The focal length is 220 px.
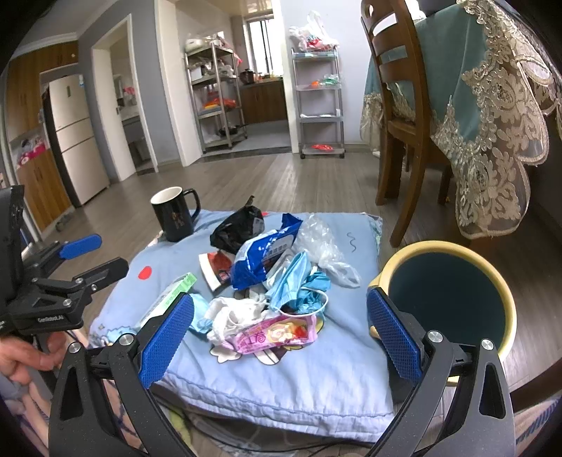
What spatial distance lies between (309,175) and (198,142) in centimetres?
155.3

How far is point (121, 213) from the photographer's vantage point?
1393 mm

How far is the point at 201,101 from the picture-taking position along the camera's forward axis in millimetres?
2094

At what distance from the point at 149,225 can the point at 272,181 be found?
2.675 feet

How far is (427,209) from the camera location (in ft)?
2.892

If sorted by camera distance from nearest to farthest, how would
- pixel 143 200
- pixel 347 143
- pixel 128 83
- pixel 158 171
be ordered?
1. pixel 143 200
2. pixel 347 143
3. pixel 158 171
4. pixel 128 83

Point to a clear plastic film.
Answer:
(324, 242)

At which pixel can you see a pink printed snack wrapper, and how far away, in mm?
(277, 332), 248 mm

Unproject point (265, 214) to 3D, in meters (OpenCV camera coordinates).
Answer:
(-0.039, -0.045, 0.528)

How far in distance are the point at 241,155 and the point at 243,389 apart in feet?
6.517

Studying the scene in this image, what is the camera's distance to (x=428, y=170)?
4.094 ft

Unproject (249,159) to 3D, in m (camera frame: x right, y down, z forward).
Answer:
(-0.282, -0.631, 1.794)

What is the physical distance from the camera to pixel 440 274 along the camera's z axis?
1.089 feet

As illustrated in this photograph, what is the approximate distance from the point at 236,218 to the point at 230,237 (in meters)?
0.031

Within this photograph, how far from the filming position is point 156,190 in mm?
1623

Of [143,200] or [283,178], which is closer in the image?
[283,178]

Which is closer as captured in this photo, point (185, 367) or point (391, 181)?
point (185, 367)

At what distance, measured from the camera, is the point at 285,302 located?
250 millimetres

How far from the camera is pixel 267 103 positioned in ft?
10.297
